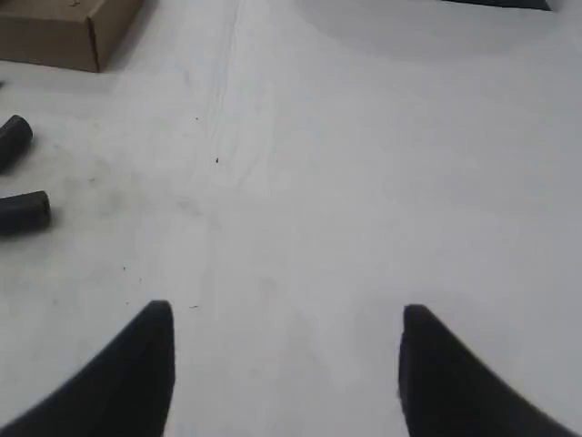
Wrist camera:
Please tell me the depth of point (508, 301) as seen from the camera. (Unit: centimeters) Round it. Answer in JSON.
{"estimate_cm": 24}
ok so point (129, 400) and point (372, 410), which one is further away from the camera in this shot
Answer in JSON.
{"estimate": "point (372, 410)"}
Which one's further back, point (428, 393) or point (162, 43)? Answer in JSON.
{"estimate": "point (162, 43)"}
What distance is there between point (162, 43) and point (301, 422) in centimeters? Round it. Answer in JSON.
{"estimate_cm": 32}
